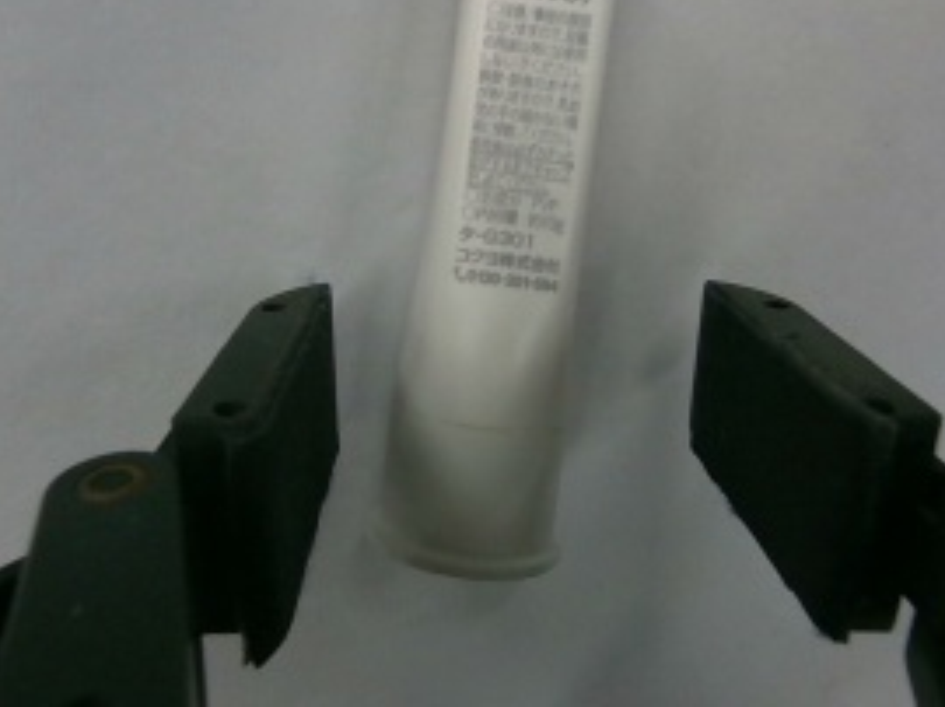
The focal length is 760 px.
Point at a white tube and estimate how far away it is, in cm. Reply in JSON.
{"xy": [474, 432], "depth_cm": 9.4}
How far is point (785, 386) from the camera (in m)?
0.078
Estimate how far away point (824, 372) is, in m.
0.074
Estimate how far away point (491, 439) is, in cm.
9.5
